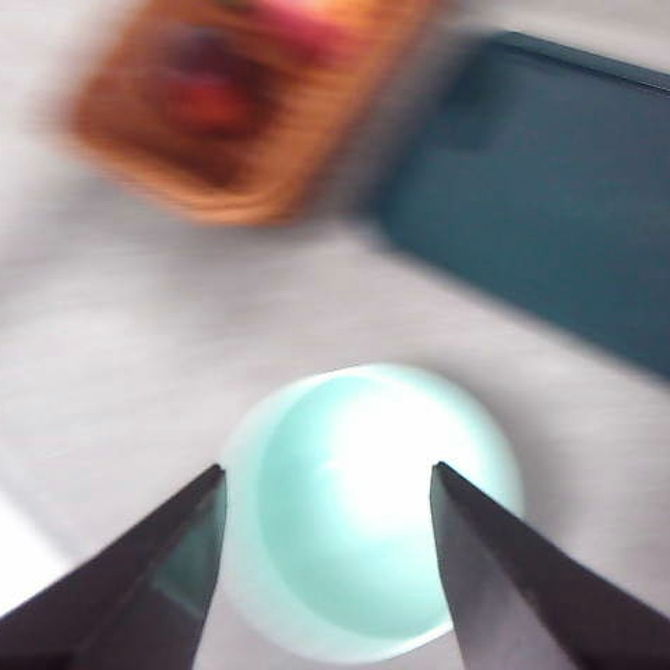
Centering the claw on the teal bowl at (x=331, y=566) means moving it 3 millimetres to the right and 149 millimetres down.
Measured along the approach axis, the fingertips are short of the teal bowl at (x=331, y=566) by 145 millimetres.
